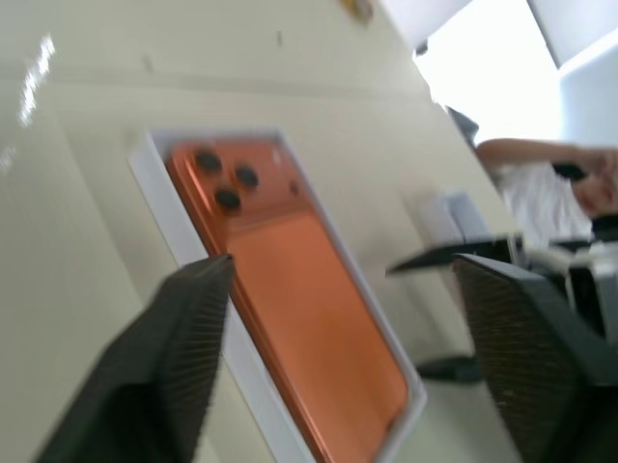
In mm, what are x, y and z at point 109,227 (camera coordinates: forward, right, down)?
(150, -79, -3)

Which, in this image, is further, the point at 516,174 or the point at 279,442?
the point at 516,174

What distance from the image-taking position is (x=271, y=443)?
147 millimetres

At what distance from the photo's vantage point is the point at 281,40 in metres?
0.33

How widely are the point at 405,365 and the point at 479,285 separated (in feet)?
0.43

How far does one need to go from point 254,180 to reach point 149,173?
0.05 metres

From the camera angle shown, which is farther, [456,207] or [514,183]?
[514,183]

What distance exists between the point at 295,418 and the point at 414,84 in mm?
554

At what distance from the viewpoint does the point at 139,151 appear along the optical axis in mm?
163

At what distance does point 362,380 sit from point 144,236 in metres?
0.12

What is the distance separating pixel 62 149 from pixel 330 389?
14.7 centimetres

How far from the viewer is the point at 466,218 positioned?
1.382 ft

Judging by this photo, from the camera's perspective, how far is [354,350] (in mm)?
185

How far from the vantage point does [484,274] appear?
86mm

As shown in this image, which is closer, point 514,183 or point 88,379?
point 88,379

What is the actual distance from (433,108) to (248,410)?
0.57 metres

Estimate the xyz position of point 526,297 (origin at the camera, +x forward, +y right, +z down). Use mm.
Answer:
(71, 41, 12)

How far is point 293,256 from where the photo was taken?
0.18 m

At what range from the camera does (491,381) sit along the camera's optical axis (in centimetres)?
8.3

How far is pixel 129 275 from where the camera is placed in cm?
14.8

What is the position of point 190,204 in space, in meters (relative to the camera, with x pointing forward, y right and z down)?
(0.156, -0.049, -0.012)

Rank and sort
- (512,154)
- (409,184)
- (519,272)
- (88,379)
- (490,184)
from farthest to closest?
(512,154) → (490,184) → (409,184) → (519,272) → (88,379)

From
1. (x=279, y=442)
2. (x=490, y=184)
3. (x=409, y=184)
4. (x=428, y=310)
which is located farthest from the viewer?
(x=490, y=184)
